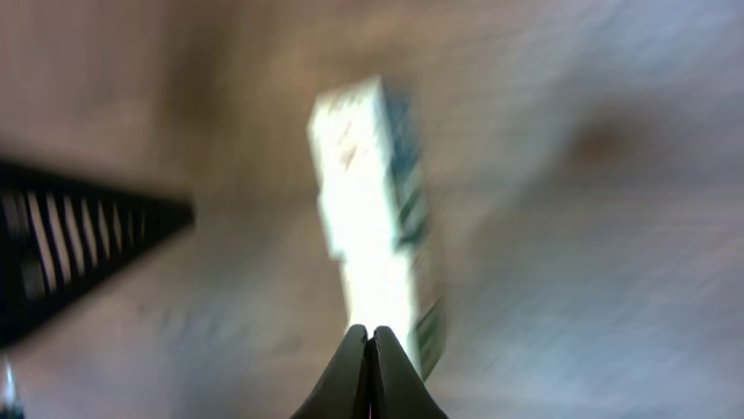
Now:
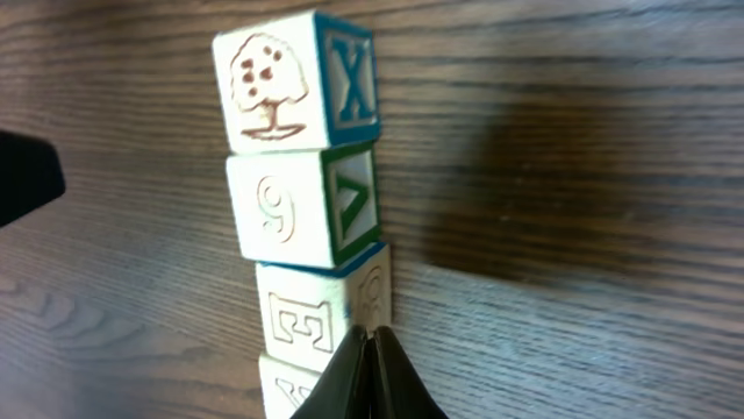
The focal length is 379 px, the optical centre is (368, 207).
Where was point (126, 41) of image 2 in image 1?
[233, 87]
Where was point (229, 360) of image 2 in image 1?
[317, 328]
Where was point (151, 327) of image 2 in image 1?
[251, 311]
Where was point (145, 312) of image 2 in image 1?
[246, 298]
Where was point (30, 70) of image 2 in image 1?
[157, 118]
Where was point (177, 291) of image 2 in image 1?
[273, 276]
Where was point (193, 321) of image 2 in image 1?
[286, 300]
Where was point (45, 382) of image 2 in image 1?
[157, 375]
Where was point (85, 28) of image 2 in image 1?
[202, 82]
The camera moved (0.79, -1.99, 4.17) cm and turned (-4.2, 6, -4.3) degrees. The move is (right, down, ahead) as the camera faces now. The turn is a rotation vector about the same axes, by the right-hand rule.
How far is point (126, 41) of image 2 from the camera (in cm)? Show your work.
Match in image 1: (233, 87)
Lens distortion: small
Without the rotation = (233, 87) rotated by (4.2, -6, 4.3) degrees = (193, 37)
Shift in x = 193 - 126 = 67 px
Pixels from centre = 193 - 368 = -175 px
Depth = (focal length * move right - pixels from centre * move ahead) / shift = (379 * 0.79 - (-175) * 4.17) / 67 = (299.41 - (-729.75)) / 67 = 1029.16 / 67 = 15.4 cm
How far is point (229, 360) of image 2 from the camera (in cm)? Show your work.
Match in image 1: (317, 328)
Lens distortion: small
Without the rotation = (317, 328) rotated by (4.2, -6, 4.3) degrees = (269, 295)
Shift in y = 295 - 360 = -65 px
Pixels from centre = 295 - 207 = 88 px
Depth = (focal length * move down - pixels from centre * move ahead) / shift = (379 * (-1.99) - 88 * 4.17) / (-65) = (-754.21 - 366.96) / (-65) = -1121.17 / (-65) = 17.2 cm
